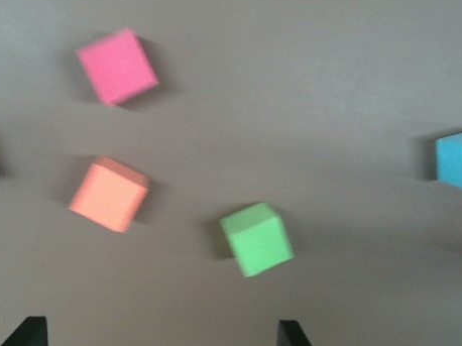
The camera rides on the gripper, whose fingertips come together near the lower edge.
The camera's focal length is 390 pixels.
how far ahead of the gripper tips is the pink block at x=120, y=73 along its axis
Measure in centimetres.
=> 24.9cm
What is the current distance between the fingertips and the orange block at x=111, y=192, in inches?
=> 11.0in
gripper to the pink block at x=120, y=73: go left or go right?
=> left
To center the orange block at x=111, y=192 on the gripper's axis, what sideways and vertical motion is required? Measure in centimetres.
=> 7.3cm left, 3.8cm up
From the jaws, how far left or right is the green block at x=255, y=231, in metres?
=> 0.089m right
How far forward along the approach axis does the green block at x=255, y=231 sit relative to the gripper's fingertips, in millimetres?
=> 293mm
